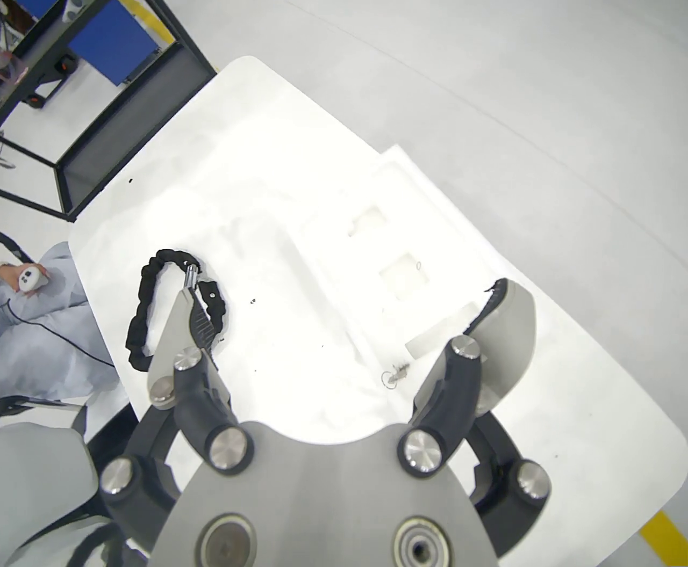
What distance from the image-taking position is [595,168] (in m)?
0.86

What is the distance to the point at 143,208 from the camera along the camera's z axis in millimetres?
504

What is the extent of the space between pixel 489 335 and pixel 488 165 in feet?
3.67

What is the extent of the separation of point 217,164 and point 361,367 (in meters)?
0.44

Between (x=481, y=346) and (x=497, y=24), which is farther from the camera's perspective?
(x=497, y=24)

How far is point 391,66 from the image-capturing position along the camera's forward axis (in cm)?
113.2

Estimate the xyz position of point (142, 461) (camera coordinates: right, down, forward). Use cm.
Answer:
(-5.6, 5.4, 6.9)

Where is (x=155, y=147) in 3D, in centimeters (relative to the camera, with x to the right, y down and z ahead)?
(-39.3, -26.9, 53.0)

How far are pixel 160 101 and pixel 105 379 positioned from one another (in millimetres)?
922

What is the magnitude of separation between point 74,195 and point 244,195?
89.0cm

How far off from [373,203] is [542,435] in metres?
0.36

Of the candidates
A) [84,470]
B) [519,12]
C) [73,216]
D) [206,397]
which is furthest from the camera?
[519,12]

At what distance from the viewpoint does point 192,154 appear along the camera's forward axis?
49.9cm

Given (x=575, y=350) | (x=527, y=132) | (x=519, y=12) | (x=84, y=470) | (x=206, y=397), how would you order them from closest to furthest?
(x=206, y=397)
(x=575, y=350)
(x=84, y=470)
(x=527, y=132)
(x=519, y=12)

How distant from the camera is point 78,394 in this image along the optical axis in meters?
0.66

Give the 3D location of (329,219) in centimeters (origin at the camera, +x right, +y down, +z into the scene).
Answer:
(-1.3, -7.6, 36.4)

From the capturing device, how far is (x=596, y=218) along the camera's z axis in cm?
83.4

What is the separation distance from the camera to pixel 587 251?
2.704 feet

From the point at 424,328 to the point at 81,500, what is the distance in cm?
63.6

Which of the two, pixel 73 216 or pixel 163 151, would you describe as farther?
pixel 73 216

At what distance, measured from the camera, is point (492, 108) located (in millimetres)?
995

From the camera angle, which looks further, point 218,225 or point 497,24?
point 497,24

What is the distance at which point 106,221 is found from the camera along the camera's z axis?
525 mm
